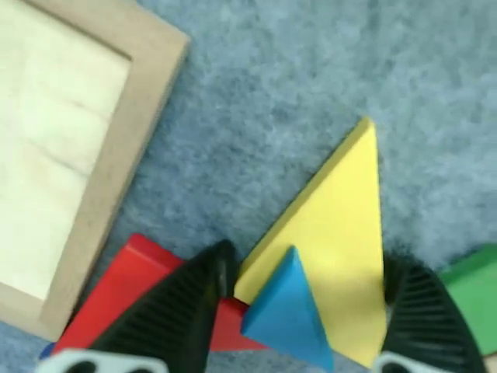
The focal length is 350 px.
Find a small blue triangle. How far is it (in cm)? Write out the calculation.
Location: (287, 315)
Opposite edges: (241, 333), (316, 308)
Size in pixels = √((316 - 241)² + (333 - 308)²) = 79 px
Real size ≈ 2.5 cm
Depth = focal length · real size / size in pixels = 350 · 2.5 / 79 = 11.1 cm
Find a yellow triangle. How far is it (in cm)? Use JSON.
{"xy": [342, 210], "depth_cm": 9.7}
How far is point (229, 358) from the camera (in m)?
0.143
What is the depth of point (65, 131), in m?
0.098
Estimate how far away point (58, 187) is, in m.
0.106
